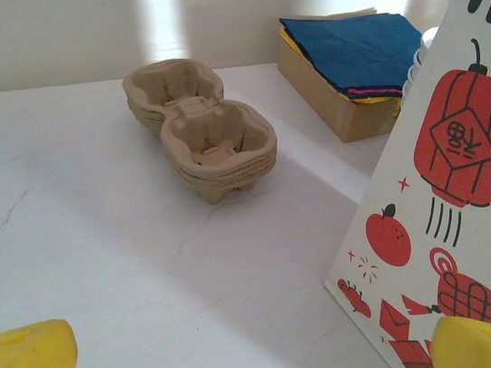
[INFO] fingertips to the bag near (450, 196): 13 centimeters
